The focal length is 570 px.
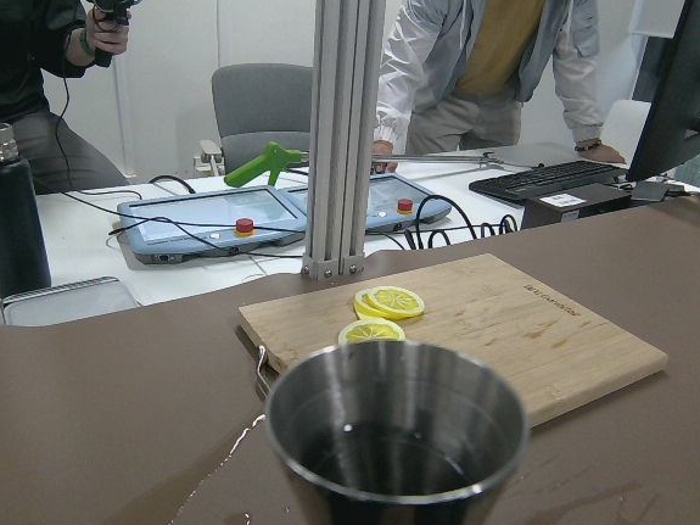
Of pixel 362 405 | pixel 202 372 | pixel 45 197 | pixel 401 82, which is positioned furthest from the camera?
pixel 401 82

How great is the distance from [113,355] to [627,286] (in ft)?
1.892

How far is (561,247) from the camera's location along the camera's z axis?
2.557 ft

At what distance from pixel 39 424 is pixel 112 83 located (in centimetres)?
211.6

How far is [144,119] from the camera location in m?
2.342

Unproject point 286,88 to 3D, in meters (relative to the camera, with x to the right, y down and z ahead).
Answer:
(-0.240, -0.659, 2.146)

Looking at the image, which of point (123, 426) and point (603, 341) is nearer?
point (123, 426)

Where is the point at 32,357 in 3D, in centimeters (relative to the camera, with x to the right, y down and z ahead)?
(-27.3, 8.2, 48.0)

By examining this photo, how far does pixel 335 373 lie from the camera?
0.792 feet

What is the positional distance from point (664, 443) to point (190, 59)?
2324 millimetres

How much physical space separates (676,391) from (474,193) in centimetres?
83.9

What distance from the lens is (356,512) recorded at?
0.184m

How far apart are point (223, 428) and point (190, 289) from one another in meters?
0.420

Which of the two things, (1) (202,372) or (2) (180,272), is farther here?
(2) (180,272)

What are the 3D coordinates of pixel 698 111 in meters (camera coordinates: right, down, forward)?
(0.649, -0.282, 1.068)

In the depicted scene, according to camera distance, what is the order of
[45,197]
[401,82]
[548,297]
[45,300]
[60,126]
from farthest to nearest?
1. [401,82]
2. [60,126]
3. [45,197]
4. [45,300]
5. [548,297]

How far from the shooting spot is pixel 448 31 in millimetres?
1567

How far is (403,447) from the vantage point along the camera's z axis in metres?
0.245

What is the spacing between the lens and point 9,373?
459 mm

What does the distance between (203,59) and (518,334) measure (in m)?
2.189

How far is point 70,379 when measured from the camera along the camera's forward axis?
1.502 feet

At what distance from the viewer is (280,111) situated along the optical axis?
7.134ft
